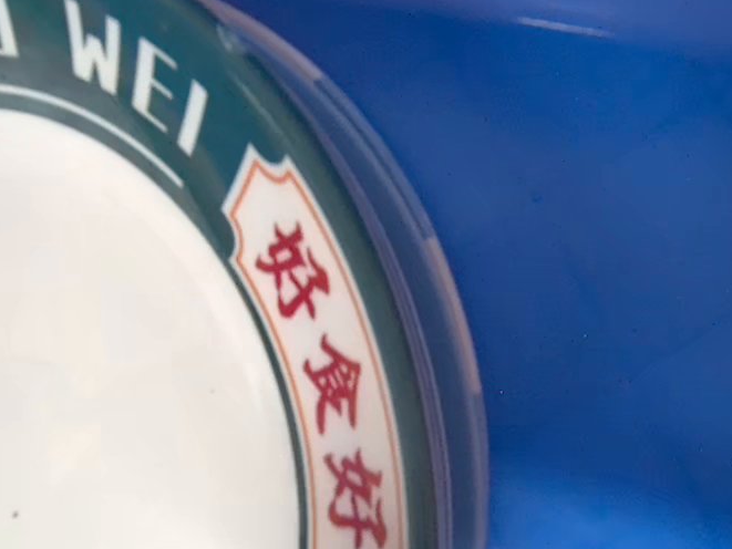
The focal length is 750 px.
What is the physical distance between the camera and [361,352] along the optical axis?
0.368 ft

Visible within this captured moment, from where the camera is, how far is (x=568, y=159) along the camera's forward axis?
147 mm

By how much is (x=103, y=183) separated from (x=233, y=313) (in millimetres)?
35

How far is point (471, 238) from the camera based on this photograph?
152 millimetres

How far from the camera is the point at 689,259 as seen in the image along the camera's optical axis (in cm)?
14.0

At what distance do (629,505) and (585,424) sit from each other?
0.02 m

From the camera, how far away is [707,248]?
0.455 ft

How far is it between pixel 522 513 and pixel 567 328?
35mm

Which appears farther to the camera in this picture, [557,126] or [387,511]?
[557,126]

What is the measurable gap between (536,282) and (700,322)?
1.19 inches

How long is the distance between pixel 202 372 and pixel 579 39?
92mm

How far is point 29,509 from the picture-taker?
0.14 meters

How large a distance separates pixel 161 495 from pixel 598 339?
8.8 centimetres

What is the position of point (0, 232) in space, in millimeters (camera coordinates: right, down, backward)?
(-73, -7, -149)

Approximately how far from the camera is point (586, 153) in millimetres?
147

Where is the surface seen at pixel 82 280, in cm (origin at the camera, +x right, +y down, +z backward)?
(-5.5, 0.2, -14.4)

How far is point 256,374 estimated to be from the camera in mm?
130

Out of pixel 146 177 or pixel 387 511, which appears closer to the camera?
pixel 387 511

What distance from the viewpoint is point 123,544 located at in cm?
13.7

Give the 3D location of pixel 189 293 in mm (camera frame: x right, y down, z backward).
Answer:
(-33, 4, -136)
